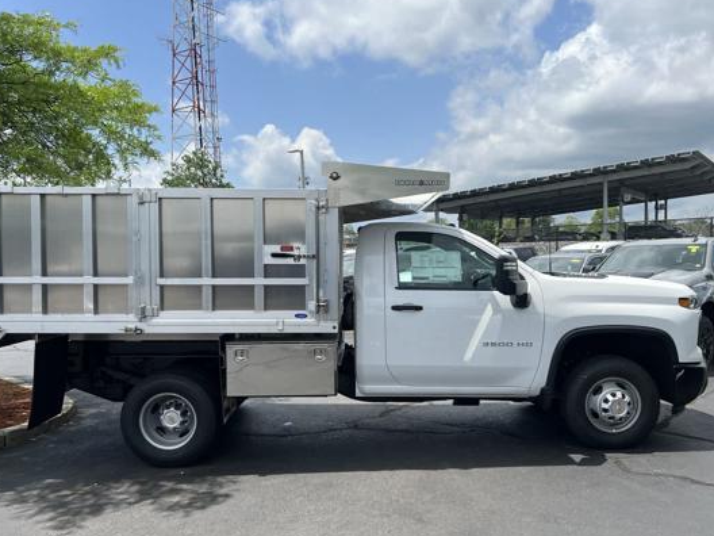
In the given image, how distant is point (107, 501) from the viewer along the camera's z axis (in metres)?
4.72

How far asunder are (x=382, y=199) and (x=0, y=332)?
126 inches

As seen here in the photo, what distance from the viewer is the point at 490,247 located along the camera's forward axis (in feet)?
18.6

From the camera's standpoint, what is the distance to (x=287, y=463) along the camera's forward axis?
18.4ft

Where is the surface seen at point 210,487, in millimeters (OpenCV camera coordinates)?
(-1111, 1663, 4994)

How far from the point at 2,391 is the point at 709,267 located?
9.44 meters

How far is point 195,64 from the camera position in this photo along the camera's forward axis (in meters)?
36.6

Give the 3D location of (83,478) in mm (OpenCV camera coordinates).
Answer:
(-2170, 1667, 5220)

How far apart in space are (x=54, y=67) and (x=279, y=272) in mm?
2995

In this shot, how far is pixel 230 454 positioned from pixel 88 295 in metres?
1.85

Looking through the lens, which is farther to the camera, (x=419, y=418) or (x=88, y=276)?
(x=419, y=418)

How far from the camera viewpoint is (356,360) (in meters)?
5.57

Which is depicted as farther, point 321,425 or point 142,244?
point 321,425

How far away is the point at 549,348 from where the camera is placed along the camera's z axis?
5.59 meters

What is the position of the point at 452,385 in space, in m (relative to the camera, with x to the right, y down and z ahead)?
(0.80, 0.98, 5.58)

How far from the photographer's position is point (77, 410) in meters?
7.45

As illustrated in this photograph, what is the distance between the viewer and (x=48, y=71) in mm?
6109

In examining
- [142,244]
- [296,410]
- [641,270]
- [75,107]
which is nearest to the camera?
[142,244]

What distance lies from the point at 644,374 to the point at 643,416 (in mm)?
358

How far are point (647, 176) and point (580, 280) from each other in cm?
2703

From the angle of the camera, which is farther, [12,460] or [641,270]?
[641,270]

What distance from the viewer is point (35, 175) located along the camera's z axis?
659 cm

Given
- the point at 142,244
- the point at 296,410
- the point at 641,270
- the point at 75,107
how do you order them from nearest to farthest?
the point at 142,244 → the point at 75,107 → the point at 296,410 → the point at 641,270
